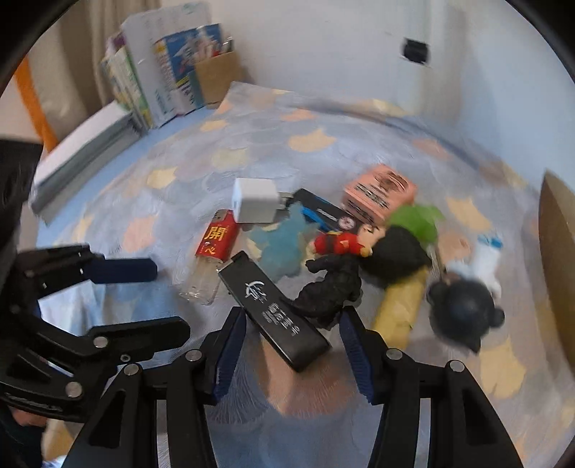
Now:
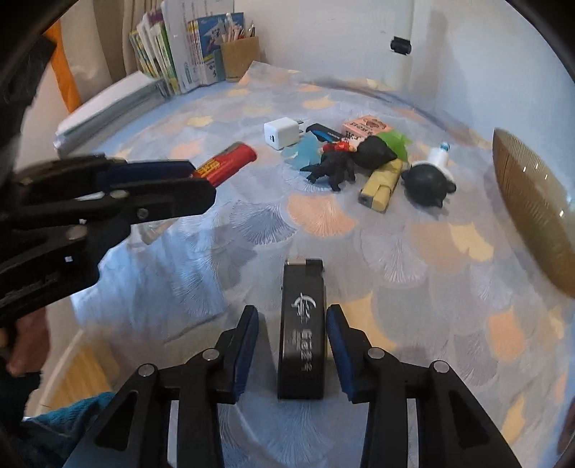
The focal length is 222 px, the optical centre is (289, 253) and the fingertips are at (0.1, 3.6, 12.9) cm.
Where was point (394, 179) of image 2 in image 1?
[417, 300]
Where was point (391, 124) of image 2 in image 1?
[412, 176]
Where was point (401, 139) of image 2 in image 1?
[432, 221]
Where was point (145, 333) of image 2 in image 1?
out of view
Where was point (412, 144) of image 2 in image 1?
[444, 217]
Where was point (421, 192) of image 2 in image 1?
[456, 328]
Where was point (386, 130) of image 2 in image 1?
[408, 197]
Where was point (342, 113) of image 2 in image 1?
[342, 159]
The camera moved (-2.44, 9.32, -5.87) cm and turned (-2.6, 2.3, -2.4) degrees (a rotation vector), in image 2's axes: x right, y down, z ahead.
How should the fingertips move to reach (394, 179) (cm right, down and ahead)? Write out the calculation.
Same point in image 1: (417, 300)
Lens distortion: too large to triangulate
Estimated depth ≈ 17.4 cm
Right of the camera ≈ 9.3 cm
Down from the camera ≈ -6.7 cm
From the fingertips = (right, down, depth) − fingertips = (9.3, -6.7, 17.4) − (0.1, 3.6, 12.9) = (9.2, -10.3, 4.5) cm
Is that point where the fingertips would close? no
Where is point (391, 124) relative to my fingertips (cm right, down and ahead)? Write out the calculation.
Same point in image 1: (412, 176)
Lens distortion: too large to triangulate
Estimated depth ≈ 23.4 cm
Right of the camera ≈ 13.5 cm
Down from the camera ≈ -17.2 cm
From the fingertips = (right, down, depth) − fingertips = (13.5, -17.2, 23.4) − (0.1, 3.6, 12.9) = (13.4, -20.8, 10.5) cm
Is that point where the fingertips would close? no
